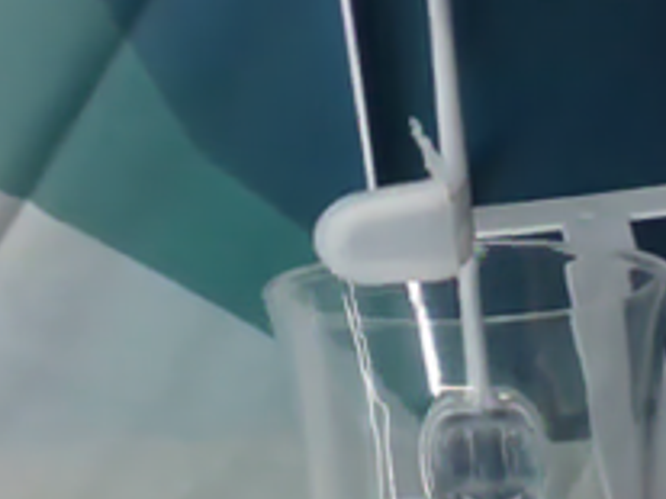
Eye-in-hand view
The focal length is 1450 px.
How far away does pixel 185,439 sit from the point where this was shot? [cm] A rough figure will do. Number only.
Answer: 50
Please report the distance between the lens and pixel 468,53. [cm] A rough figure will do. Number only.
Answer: 41
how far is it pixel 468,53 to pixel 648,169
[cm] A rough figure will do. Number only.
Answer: 7
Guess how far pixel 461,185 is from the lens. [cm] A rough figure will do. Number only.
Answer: 43
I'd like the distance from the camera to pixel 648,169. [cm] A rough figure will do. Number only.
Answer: 43
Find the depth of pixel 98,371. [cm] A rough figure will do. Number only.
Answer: 48
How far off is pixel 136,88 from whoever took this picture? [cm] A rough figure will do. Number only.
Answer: 42
